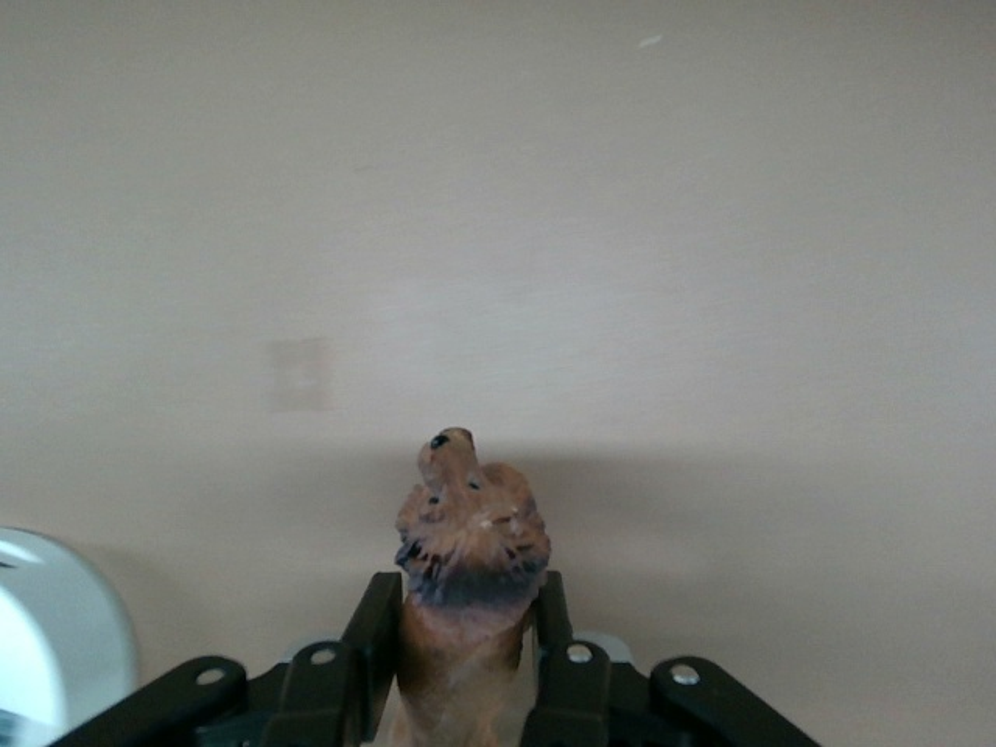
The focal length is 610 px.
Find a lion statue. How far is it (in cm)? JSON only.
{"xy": [466, 599], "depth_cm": 11.9}
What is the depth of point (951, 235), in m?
0.230
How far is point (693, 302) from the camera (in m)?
0.233
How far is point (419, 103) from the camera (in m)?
0.238
